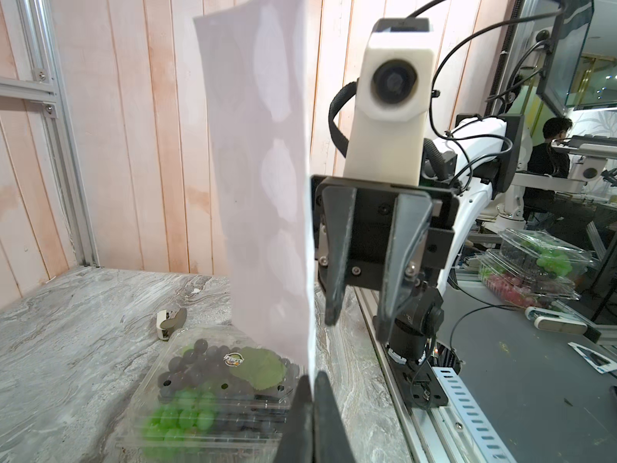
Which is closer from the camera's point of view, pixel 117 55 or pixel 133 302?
pixel 133 302

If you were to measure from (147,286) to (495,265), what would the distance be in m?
0.90

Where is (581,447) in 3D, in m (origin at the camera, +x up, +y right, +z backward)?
(-0.278, 0.376, -0.342)

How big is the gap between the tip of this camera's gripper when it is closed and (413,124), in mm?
133

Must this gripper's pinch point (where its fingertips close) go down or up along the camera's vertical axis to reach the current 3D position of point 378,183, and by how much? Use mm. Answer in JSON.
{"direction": "up", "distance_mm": 82}

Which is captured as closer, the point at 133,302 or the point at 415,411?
the point at 415,411

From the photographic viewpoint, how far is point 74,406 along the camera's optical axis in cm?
34.5

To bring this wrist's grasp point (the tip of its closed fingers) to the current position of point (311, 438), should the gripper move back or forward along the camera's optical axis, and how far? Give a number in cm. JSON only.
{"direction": "back", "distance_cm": 3.0}

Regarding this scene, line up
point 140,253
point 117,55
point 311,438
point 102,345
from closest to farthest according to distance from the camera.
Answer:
1. point 311,438
2. point 102,345
3. point 117,55
4. point 140,253

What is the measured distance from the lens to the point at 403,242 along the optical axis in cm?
13.1

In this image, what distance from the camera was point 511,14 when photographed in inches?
22.69

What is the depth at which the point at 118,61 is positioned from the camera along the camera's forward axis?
59.4 cm

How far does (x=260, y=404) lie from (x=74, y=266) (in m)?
0.66

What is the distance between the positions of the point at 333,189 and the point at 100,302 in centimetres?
60.6

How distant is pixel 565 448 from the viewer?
0.34 metres

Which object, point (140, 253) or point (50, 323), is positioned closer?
point (50, 323)

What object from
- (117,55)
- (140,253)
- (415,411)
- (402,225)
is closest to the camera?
(402,225)

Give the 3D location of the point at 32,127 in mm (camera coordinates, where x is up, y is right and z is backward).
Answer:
(209, -587, -569)

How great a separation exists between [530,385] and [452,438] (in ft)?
0.68

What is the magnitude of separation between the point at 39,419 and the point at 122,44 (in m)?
0.66

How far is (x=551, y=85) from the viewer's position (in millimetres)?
487

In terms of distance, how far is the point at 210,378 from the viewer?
31.5cm

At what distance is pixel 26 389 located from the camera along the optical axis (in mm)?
362

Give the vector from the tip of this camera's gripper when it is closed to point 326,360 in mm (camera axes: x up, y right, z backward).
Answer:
(-158, 29, -355)

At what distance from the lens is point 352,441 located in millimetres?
331

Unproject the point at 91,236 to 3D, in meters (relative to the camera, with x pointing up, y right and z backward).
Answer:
(-0.012, -0.570, -0.693)

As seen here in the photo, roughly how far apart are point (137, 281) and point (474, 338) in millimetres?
761
